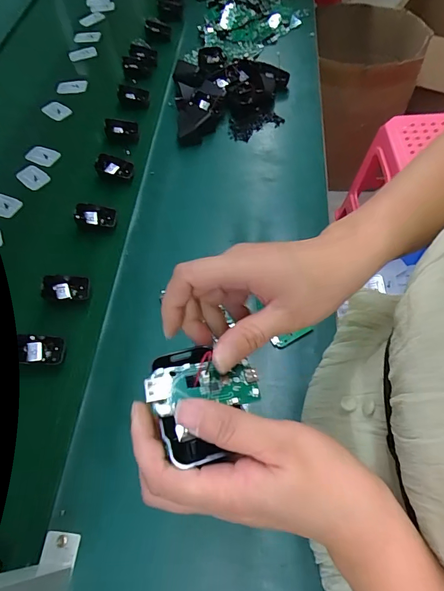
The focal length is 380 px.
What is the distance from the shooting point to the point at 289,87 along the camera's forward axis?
854 mm

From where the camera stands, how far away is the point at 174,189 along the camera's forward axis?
2.278 ft

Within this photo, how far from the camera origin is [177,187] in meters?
0.697

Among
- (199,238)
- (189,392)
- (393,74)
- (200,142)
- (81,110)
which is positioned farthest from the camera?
(393,74)

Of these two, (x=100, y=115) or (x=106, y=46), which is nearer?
(x=100, y=115)

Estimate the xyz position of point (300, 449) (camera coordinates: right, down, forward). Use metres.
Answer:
(0.037, 0.073, 0.178)

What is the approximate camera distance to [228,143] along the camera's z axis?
0.774 meters

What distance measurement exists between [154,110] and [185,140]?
0.457 ft

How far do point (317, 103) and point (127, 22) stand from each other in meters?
0.648

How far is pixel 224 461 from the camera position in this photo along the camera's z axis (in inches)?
7.45

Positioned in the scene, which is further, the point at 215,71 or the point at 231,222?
the point at 215,71

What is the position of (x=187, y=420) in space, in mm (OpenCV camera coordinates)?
(-17, 63, 190)

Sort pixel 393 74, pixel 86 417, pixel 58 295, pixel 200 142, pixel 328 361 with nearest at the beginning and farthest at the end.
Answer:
1. pixel 328 361
2. pixel 86 417
3. pixel 58 295
4. pixel 200 142
5. pixel 393 74

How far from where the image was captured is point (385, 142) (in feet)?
3.943

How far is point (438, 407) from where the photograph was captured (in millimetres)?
163

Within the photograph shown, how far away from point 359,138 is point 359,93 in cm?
23.9

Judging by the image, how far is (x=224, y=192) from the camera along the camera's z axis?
0.699 metres

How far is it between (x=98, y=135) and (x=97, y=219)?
9.69 inches

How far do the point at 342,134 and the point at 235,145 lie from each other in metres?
0.811

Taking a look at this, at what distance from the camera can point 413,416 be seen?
177 millimetres

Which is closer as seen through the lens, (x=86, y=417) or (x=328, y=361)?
(x=328, y=361)

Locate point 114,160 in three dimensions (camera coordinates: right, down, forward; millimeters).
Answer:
(-210, -265, 739)

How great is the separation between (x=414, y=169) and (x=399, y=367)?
16.9cm
